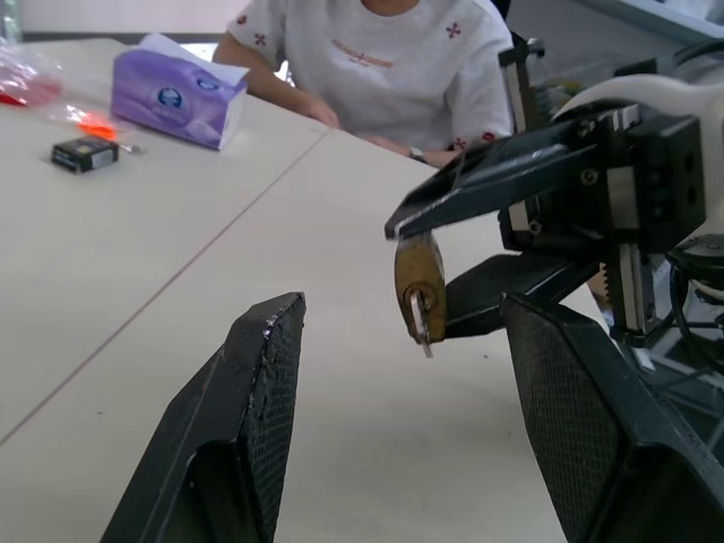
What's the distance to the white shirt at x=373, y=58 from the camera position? 0.822 metres.
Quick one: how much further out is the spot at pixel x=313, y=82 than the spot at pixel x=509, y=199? 0.761 metres.
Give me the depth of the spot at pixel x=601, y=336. 0.073 metres.
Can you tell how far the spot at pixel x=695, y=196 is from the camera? 0.123 metres.
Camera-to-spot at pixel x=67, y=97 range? 0.462 metres.
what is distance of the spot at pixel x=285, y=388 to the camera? 0.082 metres.
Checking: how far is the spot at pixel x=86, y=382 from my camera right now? 0.217 metres.
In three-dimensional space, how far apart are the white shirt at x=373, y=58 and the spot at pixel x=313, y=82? 0.126 metres.
